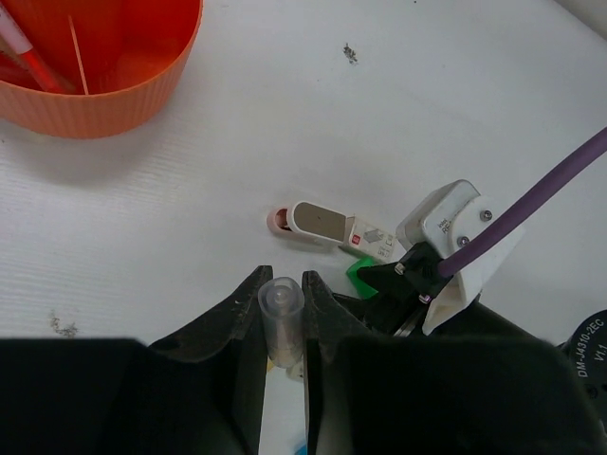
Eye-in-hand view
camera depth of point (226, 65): 32.2 cm.
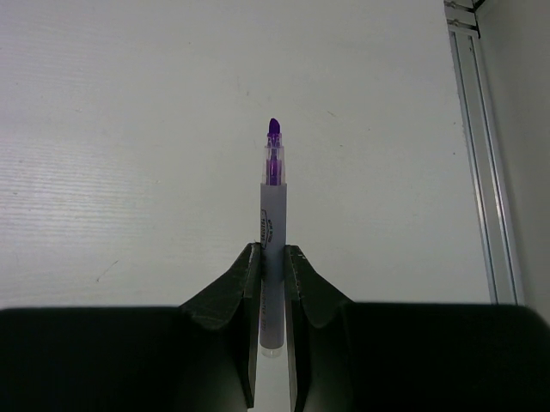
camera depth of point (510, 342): 3.1 cm.
